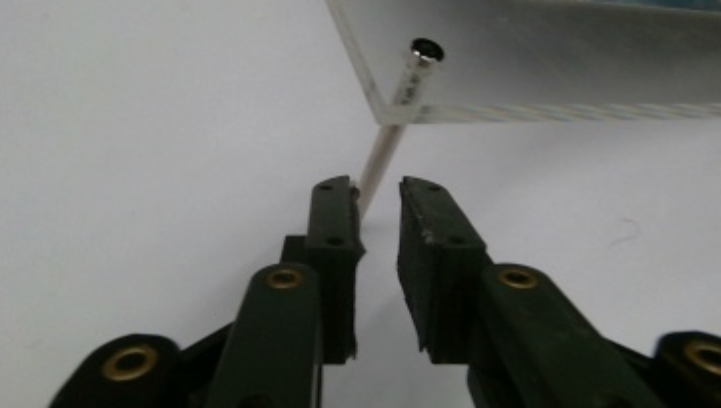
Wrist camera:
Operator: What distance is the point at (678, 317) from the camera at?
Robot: 13.8 centimetres
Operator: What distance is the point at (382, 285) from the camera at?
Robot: 13.6 centimetres
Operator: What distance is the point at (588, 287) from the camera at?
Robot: 14.2 centimetres
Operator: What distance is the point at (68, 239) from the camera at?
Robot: 13.6 centimetres
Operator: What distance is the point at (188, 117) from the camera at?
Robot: 17.0 centimetres
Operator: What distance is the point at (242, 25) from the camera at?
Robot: 20.6 centimetres
